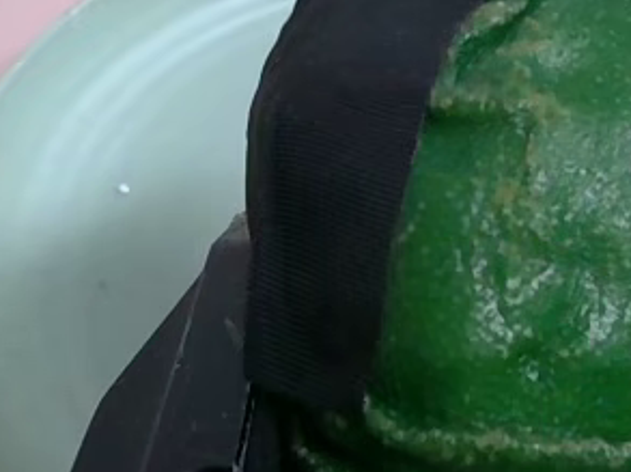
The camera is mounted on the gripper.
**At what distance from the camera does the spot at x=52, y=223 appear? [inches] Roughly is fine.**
roughly 8 inches

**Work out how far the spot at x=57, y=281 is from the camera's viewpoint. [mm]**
roughly 184 millimetres

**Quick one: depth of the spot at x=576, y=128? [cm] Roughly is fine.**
roughly 6 centimetres

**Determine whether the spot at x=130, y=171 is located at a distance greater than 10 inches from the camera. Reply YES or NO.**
NO

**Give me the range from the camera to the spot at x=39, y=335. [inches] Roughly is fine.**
roughly 7 inches

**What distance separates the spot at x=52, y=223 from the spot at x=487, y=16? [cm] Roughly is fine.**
roughly 15 centimetres

